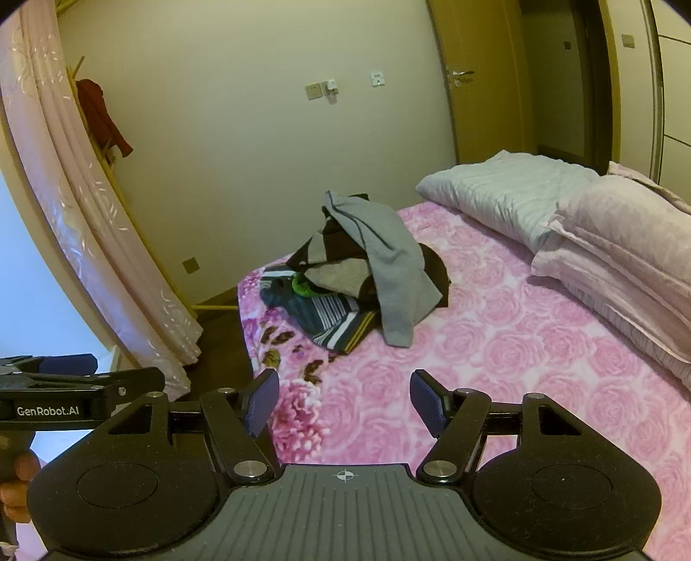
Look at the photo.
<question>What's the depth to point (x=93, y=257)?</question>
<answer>~0.9 metres</answer>
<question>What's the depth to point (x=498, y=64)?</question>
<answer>~1.6 metres</answer>
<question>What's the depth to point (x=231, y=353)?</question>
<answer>~1.6 metres</answer>
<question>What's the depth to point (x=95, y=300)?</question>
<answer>~1.0 metres</answer>
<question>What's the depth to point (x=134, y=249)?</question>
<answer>~1.2 metres</answer>
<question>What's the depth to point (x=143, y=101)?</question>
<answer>~1.2 metres</answer>
